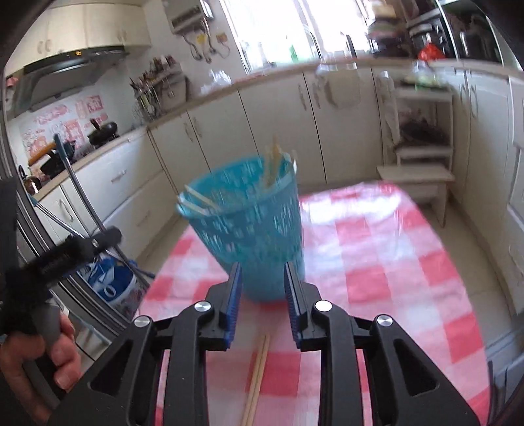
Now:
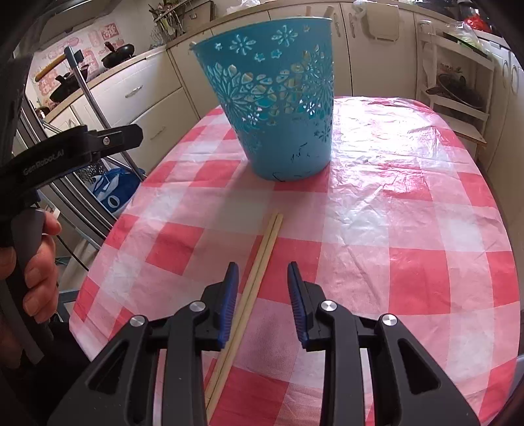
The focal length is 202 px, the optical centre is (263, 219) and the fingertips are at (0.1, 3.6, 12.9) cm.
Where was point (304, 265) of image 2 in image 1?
[290, 369]
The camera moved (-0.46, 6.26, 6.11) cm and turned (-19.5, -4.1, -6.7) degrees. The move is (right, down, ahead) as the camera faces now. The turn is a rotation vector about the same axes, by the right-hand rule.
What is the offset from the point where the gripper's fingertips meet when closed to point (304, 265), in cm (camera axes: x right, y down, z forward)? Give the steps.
Match in image 1: (290, 369)
Lens distortion: too large to triangulate
Depth ≈ 15.0 cm
Right of the camera = (x − centre x) × depth ÷ focal length = (304 − 263) × 15.0 ÷ 202 = 3.0 cm
Down from the camera = (y − centre y) × depth ÷ focal length = (265 − 219) × 15.0 ÷ 202 = 3.4 cm
From the fingertips = (right, down, depth) − fingertips = (3.0, 3.4, 15.0) − (0.1, 3.6, 12.9) = (2.9, -0.2, 2.1) cm
Would closing now pinch that exact spot? no
